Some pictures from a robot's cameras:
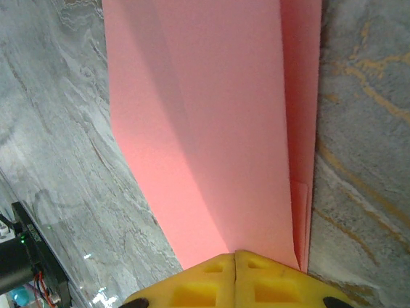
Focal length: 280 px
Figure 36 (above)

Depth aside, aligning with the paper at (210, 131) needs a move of 8mm left and 42mm up.
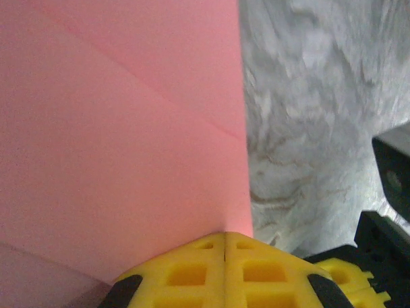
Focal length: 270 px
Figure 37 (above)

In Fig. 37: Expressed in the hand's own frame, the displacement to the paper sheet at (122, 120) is 21mm left, 53mm up and 17mm back.
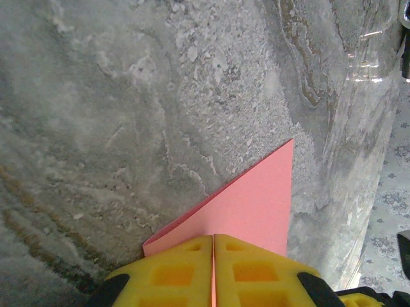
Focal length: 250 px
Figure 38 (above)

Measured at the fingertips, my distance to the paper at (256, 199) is 37mm.
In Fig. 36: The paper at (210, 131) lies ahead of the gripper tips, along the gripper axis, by 14mm.
